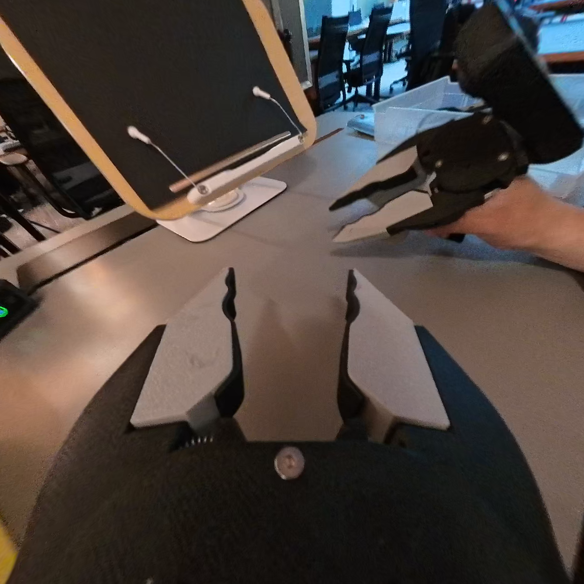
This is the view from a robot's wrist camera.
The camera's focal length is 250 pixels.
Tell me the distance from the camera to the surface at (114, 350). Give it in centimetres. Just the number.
27.2
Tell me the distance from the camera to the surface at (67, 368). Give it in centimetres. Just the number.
26.4
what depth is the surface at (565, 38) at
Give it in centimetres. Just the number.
121.5
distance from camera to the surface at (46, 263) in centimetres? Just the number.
42.3
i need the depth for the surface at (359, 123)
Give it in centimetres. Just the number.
64.1
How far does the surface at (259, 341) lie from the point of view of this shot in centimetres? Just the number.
25.1
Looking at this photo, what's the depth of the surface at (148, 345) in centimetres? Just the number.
8.2
